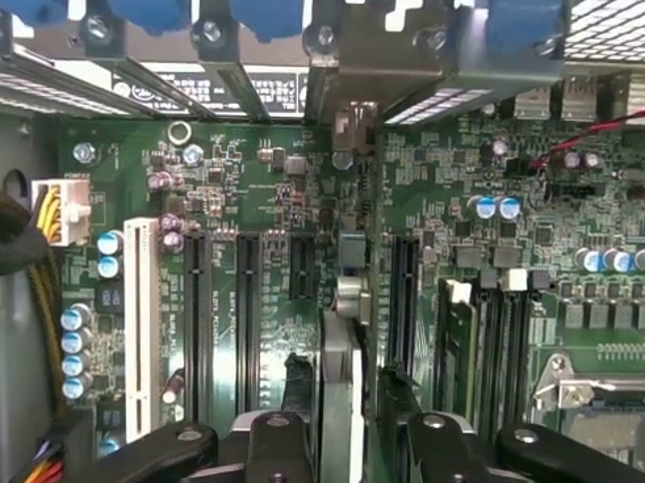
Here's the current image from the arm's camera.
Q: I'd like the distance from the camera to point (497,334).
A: Approx. 213mm
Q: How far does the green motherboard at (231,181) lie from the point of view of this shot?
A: Approx. 202mm
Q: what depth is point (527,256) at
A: Approx. 211mm
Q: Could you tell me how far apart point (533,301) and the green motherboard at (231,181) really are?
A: Approx. 130mm
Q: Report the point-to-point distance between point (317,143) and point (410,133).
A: Approx. 37mm
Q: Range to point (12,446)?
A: Approx. 186mm
